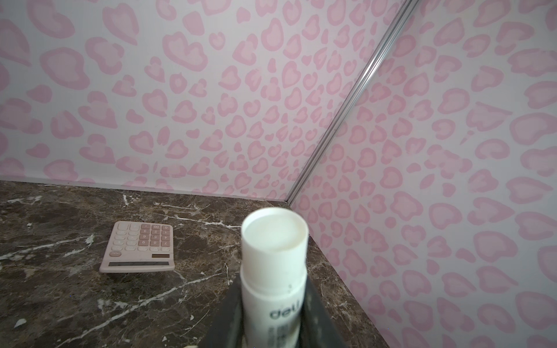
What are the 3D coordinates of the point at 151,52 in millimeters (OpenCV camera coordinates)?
(-269, -255, 440)

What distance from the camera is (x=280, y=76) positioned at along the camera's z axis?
2.023ft

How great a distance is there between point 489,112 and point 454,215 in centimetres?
26.7

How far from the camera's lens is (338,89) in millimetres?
756

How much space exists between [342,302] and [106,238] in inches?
25.34

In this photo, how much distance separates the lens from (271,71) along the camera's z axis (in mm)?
597

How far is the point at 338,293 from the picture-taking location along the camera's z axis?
24.28 inches

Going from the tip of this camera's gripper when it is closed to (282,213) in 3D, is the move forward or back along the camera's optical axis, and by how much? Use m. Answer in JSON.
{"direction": "back", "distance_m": 0.022}

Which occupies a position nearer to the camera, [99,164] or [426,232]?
[99,164]

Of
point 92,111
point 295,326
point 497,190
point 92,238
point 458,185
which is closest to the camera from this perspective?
point 295,326

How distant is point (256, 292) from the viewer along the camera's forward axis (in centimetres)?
6.5

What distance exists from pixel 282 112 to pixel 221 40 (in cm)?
28.4

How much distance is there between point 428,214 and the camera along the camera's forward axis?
0.579m

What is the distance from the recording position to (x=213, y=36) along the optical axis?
48.0 centimetres

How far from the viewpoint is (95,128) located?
0.462 meters

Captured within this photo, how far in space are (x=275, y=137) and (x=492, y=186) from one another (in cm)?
61.7

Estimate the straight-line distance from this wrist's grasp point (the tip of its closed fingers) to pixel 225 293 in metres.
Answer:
0.414

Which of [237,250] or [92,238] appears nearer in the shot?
[92,238]

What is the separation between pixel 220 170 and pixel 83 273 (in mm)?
422

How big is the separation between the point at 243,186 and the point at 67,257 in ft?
1.690

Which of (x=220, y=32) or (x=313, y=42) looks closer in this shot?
(x=220, y=32)

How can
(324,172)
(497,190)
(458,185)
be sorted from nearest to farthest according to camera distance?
(497,190), (458,185), (324,172)

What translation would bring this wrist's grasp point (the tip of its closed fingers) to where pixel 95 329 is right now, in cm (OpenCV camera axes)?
(-26.9, 17.3, 20.5)

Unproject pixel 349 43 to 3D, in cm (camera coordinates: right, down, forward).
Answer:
(27.1, -42.0, 67.2)

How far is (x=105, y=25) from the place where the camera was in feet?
1.262

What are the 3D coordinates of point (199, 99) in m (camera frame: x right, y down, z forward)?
(-0.199, -0.191, 0.540)

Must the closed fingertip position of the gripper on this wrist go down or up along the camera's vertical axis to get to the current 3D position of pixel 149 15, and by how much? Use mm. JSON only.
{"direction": "up", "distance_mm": 360}
